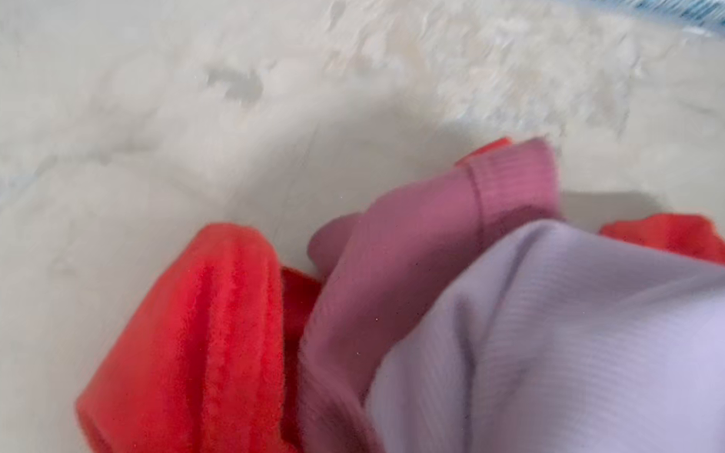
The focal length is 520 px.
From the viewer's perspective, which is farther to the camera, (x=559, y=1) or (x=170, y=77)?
(x=559, y=1)

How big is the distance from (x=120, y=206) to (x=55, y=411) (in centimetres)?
6.6

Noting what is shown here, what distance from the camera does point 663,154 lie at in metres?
0.297

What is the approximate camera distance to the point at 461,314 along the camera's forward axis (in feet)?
0.420

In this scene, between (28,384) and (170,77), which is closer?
(28,384)

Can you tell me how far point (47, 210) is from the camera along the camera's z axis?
150 mm

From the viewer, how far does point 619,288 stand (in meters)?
0.128

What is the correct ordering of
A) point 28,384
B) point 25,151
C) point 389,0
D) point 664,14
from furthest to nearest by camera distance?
point 664,14 > point 389,0 > point 25,151 > point 28,384

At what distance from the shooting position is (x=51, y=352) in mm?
134

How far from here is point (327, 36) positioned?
0.762ft

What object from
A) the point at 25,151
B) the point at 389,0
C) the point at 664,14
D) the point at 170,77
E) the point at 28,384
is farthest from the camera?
the point at 664,14

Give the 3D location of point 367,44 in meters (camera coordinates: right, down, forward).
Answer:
(-0.001, -0.070, 0.241)

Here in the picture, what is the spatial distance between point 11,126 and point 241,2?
10.5cm

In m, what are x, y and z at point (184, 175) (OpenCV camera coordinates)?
(-0.063, -0.017, 0.178)

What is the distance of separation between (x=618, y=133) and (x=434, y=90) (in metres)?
0.095

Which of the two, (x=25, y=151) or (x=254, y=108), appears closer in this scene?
(x=25, y=151)

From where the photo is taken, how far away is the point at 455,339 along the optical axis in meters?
0.127

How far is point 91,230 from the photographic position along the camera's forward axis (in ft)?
0.506

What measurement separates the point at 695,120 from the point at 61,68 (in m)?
0.298

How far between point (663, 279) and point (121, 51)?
174 millimetres

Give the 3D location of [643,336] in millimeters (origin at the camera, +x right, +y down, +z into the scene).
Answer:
(49, 20, 112)

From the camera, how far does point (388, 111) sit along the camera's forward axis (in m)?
0.232

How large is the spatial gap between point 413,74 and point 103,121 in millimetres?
133
